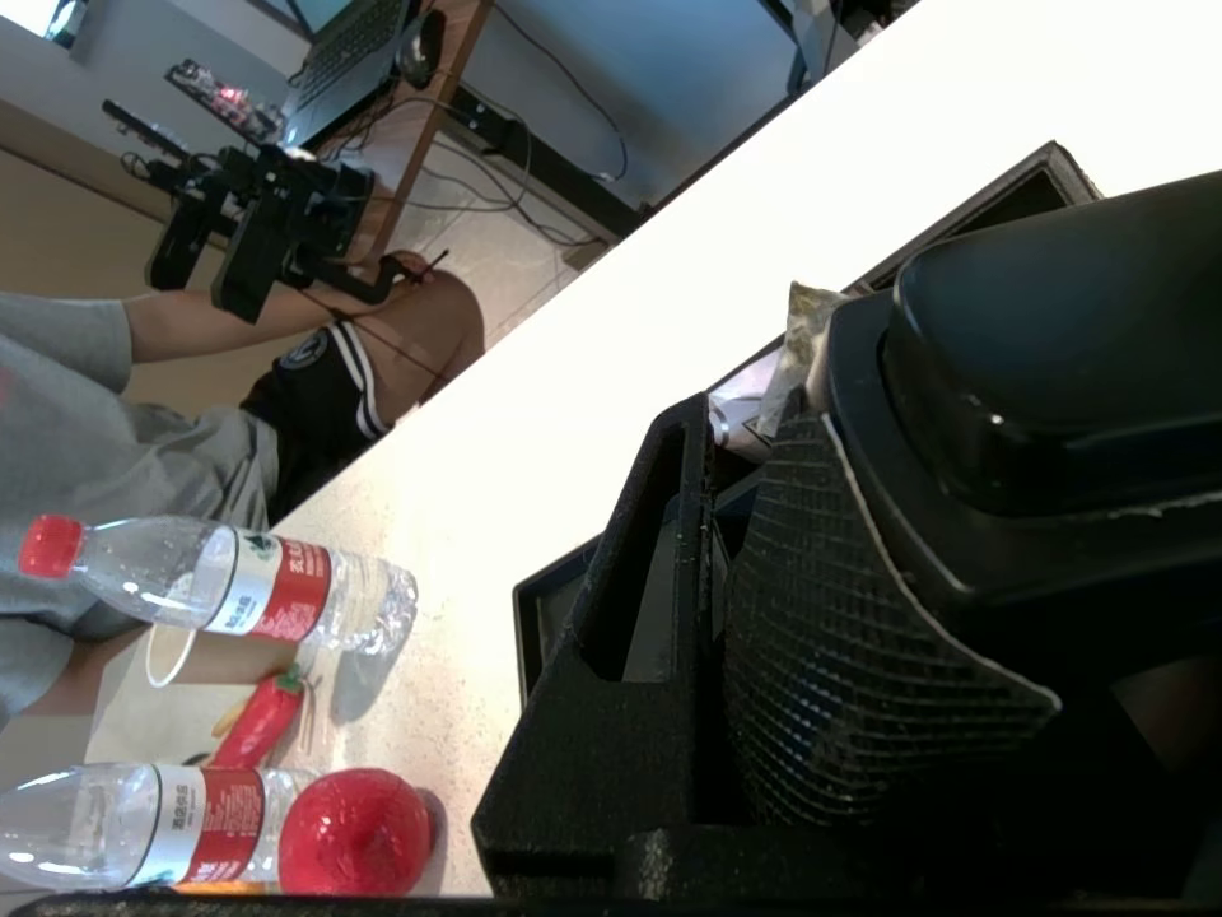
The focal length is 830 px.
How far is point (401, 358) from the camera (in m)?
1.316
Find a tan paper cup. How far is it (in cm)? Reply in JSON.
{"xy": [191, 657], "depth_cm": 56.6}
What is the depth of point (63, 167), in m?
2.516
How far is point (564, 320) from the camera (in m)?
0.543
